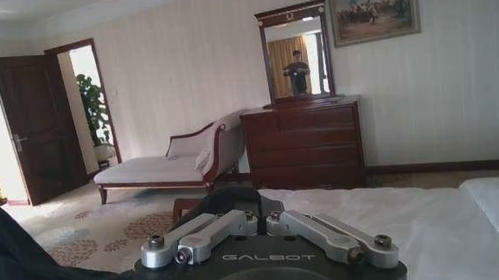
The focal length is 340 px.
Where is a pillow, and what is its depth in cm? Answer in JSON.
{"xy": [203, 155], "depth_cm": 357.3}
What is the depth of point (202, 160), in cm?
354.8
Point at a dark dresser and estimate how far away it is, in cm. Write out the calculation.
Pixel: (303, 145)
Opposite edges: (247, 150), (360, 141)
Size in the image = √((360 - 247)² + (150 - 141)²) = 113 px
Real size ≈ 111.8 cm
Distance = focal length × real size / size in the image = 340 × 111.8 / 113 = 336.4 cm
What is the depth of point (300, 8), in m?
3.428
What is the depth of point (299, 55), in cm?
357.9
